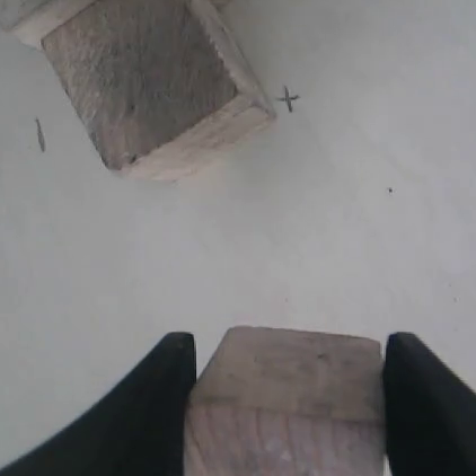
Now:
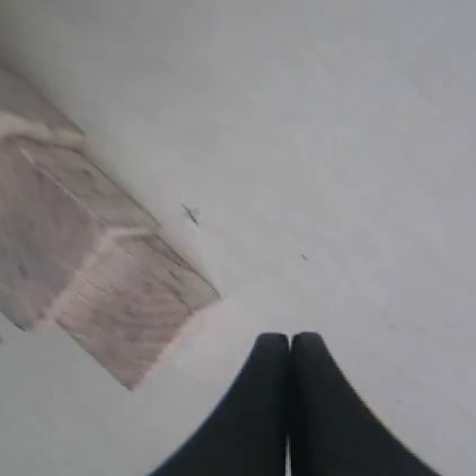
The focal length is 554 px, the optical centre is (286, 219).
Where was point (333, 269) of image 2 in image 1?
[416, 216]
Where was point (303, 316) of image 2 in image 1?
[364, 253]
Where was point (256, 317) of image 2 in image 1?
[314, 234]
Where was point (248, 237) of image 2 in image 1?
[339, 148]
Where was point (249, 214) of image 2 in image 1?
[350, 125]
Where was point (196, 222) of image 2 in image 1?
[291, 112]
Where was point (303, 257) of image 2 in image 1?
[389, 192]
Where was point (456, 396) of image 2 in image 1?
out of view
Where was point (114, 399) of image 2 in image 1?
[138, 259]
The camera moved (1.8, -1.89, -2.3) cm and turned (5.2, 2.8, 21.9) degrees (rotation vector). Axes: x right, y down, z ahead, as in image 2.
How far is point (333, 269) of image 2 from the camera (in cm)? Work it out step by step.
In image 1: (416, 216)
Lens distortion: small
With the camera's turn undone = (416, 216) rotated by (-5.2, -2.8, -21.9) degrees = (387, 222)
Shift in x = 387 − 333 = 54 px
Pixels from centre = 387 − 286 = 101 px
Depth = (focal length × move right − pixels from centre × move ahead) / shift = (554 × 1.8 − 101 × (-2.3)) / 54 = (997.2 − (-232.3)) / 54 = 1229.5 / 54 = 22.8 cm
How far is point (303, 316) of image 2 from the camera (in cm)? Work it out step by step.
In image 1: (364, 253)
Lens distortion: small
With the camera's turn undone = (364, 253) rotated by (-5.2, -2.8, -21.9) degrees = (354, 276)
Shift in x = 354 − 303 = 51 px
Pixels from centre = 354 − 286 = 68 px
Depth = (focal length × move right − pixels from centre × move ahead) / shift = (554 × 1.8 − 68 × (-2.3)) / 51 = (997.2 − (-156.4)) / 51 = 1153.6 / 51 = 22.6 cm
